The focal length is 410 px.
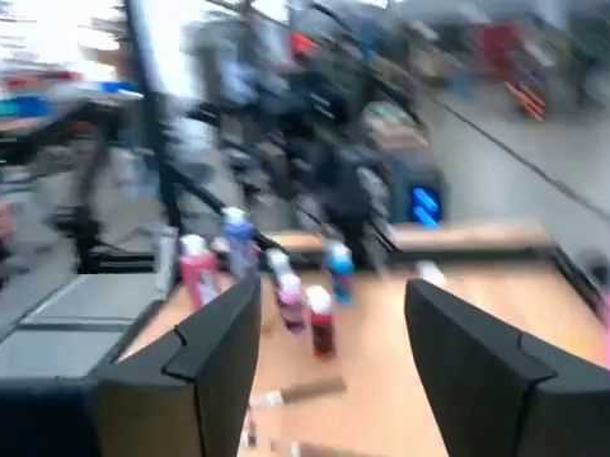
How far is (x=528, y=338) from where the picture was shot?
2.86 inches

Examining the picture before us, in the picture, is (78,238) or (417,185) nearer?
(78,238)

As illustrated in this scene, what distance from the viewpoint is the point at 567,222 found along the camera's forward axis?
282.1 cm

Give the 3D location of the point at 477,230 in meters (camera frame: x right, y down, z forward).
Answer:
(0.371, 0.004, 0.893)

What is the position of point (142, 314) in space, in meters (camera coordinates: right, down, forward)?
(-0.297, 0.157, 0.751)

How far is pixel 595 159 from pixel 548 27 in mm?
2079

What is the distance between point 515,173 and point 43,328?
3.901 m

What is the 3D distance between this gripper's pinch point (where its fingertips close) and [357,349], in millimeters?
516

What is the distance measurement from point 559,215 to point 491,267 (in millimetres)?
2643

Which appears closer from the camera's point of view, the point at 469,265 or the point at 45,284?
the point at 469,265

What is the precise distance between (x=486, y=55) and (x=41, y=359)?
5569 mm

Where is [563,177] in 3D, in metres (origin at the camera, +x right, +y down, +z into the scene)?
(2.264, -0.452, 3.614)

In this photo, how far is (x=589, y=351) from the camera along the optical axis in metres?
0.541

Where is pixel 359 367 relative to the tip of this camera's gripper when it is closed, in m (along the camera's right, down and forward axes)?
(0.064, 0.171, 0.453)

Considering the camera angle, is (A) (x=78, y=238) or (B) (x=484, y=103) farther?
(B) (x=484, y=103)

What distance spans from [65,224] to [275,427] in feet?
2.198

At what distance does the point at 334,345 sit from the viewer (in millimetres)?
593

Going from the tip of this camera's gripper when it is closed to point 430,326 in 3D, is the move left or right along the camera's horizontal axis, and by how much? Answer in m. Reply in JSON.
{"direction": "right", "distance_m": 0.019}

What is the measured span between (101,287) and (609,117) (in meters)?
6.023

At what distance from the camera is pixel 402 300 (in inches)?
27.65

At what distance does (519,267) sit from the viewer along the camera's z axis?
0.757 m

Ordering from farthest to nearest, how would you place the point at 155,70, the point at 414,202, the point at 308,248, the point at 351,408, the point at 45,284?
1. the point at 45,284
2. the point at 414,202
3. the point at 308,248
4. the point at 155,70
5. the point at 351,408

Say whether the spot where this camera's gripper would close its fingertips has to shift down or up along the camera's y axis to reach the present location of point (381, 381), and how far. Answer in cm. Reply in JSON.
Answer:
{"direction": "down", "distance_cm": 18.0}

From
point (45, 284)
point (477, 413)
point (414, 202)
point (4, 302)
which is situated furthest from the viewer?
point (45, 284)

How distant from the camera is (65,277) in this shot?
2.888 meters

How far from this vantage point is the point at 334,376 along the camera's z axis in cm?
54.9

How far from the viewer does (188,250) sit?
61.6cm
